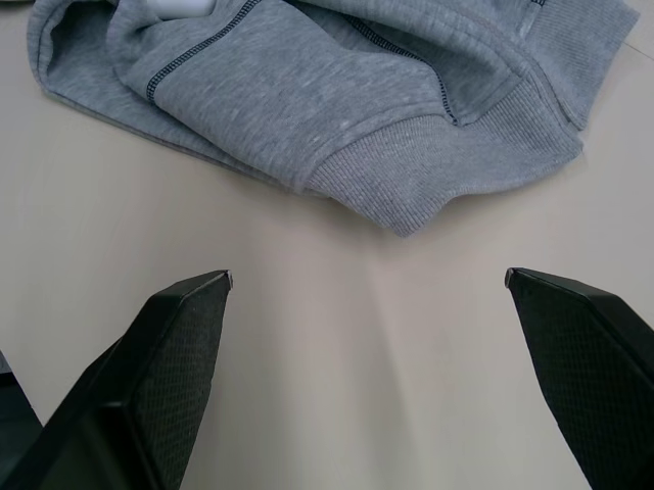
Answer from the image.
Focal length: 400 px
- I want to know how far the spot at x=516, y=117 is from the spot at x=536, y=305. In centimetres, please. Tell me briefly.
- Close to 13.6 cm.
- I want to know how far the spot at x=420, y=157 is from the camera. In centimetres, please. Tell me briefly.
- Approximately 16.6 cm.
- What's the camera's distance to the spot at x=413, y=275, in centimetres? Tell me briefly.
- Looks like 18.3 cm.
- Estimate how far from the lens the spot at x=37, y=64 is. In centimetres, please. Tell me briefly.
- Close to 19.5 cm.
- Which object, the spot at x=516, y=117 or the spot at x=536, y=305, has more distance to the camera? Answer in a sentence.
- The spot at x=516, y=117 is further away.
- Find the depth of the spot at x=411, y=333. In centimetres, please. Tell me briefly.
- Around 17.6 cm.
- depth of the spot at x=381, y=136
In centimetres, please. Tell me briefly.
- 16.4 cm.
